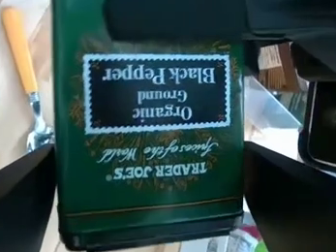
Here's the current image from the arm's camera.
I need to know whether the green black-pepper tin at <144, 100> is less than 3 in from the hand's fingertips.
Yes
